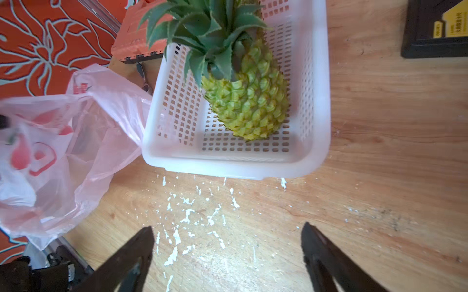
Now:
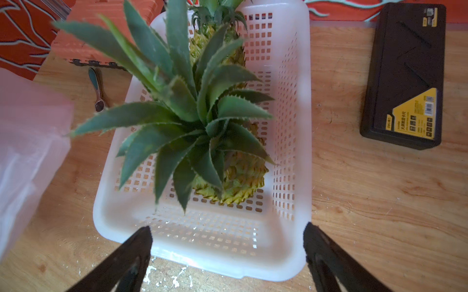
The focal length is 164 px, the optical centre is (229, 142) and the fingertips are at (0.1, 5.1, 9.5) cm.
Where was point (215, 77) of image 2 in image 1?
out of view
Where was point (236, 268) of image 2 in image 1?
[256, 172]
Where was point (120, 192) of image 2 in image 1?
[162, 138]
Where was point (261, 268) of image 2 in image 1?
[279, 168]
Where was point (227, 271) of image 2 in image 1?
[249, 175]
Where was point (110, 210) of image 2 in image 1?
[155, 148]
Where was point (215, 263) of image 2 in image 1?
[238, 170]
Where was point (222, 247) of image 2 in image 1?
[245, 161]
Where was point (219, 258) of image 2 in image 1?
[242, 166]
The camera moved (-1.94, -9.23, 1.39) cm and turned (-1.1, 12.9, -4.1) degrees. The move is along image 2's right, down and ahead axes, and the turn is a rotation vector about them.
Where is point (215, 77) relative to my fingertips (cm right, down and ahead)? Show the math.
Same point in image 1: out of view, so can't triangulate
Estimated depth ≈ 11.5 cm
Right of the camera ≈ -0.9 cm
Down from the camera ≈ -4.3 cm
From the fingertips = (right, down, depth) − fingertips = (-0.9, -4.3, 11.5) − (0.1, 5.1, 9.5) = (-1.0, -9.4, 2.0) cm
If I closed now, would that point be between the fingertips? no
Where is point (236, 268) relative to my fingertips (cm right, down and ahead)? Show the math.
Same point in image 1: (256, 172)
Lens distortion: small
With the camera's turn undone = (256, 172) rotated by (1.1, -12.9, 4.1) degrees = (217, 169)
Parallax in y = 169 − 268 = -99 px
Pixels from centre = 169 − 142 = 27 px
Depth = (focal length × move down − pixels from centre × move ahead) ÷ parallax = (164 × (-9.23) − 27 × 1.39) ÷ (-99) = (-1513.72 − 37.53) ÷ (-99) = -1551.25 ÷ (-99) = 15.7 cm
Right of the camera ≈ 0.7 cm
Down from the camera ≈ 11.3 cm
From the fingertips = (right, down, depth) − fingertips = (0.7, 11.3, 15.7) − (0.1, 5.1, 9.5) = (0.6, 6.2, 6.2) cm
If I closed now, would that point be between the fingertips? no
